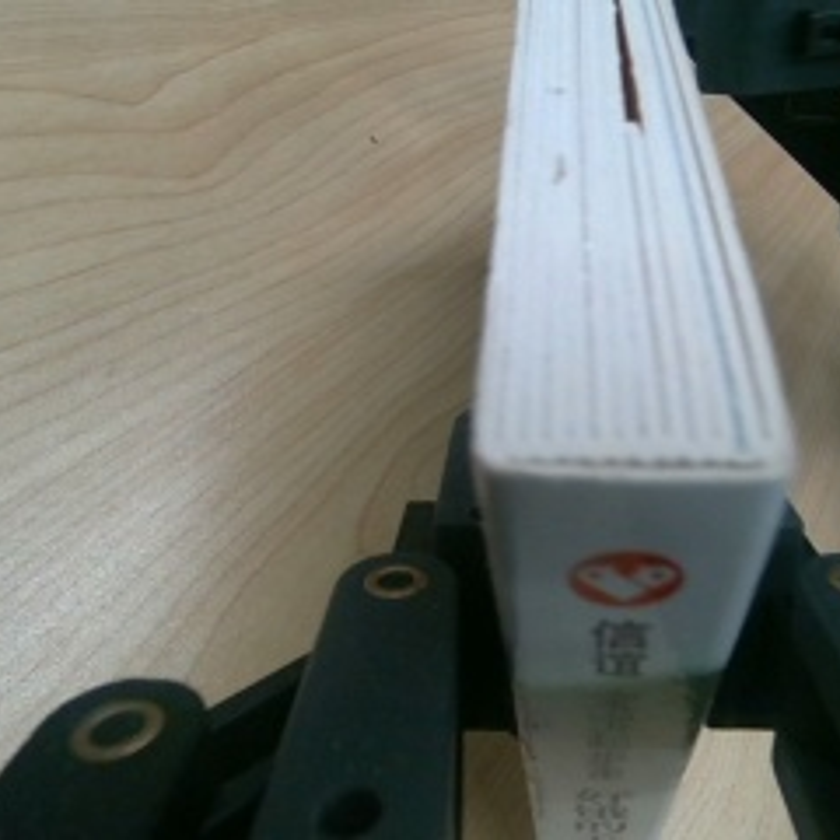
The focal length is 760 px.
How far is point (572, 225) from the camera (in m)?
0.06
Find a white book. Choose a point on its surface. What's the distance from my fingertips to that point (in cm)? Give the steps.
Where the fingertips would meet: at (574, 469), depth ≈ 11.4 cm
White book: at (635, 432), depth ≈ 4.9 cm
Forward = object depth - fingertip depth = 4.9 - 11.4 = -6.5 cm
Right of the fingertips ≈ -0.1 cm
Down from the fingertips ≈ -0.7 cm
Distance = √(forward² + right² + down²) = √((-6.5)² + (-0.1)² + (-0.7)²) = 6.5 cm
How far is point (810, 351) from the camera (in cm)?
31.8
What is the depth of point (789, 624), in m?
0.07
